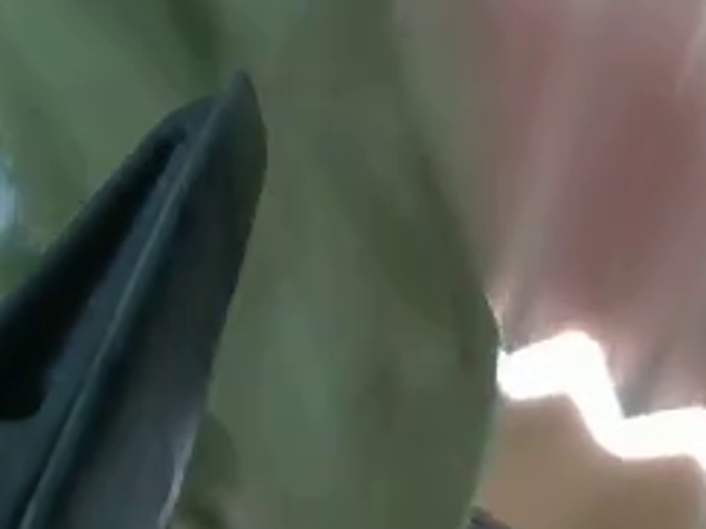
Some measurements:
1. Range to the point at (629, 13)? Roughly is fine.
About 28 inches.
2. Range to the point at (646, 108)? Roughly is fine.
About 31 inches.
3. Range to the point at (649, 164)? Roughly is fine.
About 33 inches.
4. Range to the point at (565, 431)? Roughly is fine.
About 44 inches.
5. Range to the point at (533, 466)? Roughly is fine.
About 43 inches.
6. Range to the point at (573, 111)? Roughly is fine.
About 33 inches.
